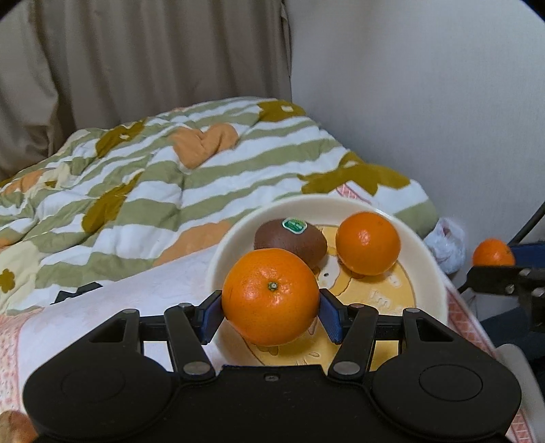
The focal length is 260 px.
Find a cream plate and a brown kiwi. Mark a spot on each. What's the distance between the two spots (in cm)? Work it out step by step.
Cream plate: at (427, 269), depth ≈ 20.0 cm
Brown kiwi: at (293, 239), depth ≈ 20.5 cm
Gap across the image ≈ 12.8 cm
Depth gap = 20.5 - 20.0 = 0.5 cm
Straight-line distance = √(gap across the image² + depth gap²) = √(12.8² + 0.5²) = 12.8 cm
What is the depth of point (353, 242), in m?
0.204
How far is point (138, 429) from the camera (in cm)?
3.5
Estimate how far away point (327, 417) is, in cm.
4.5
